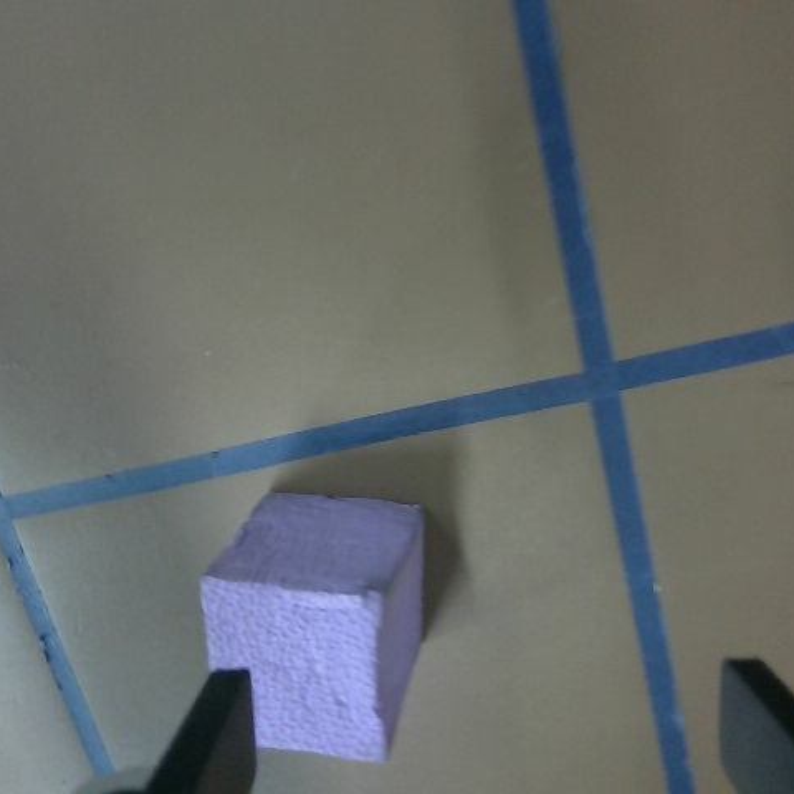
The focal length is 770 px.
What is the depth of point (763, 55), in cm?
21.3
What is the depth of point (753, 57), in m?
0.214
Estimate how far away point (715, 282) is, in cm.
23.2
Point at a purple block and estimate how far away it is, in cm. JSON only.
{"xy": [318, 622], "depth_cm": 21.6}
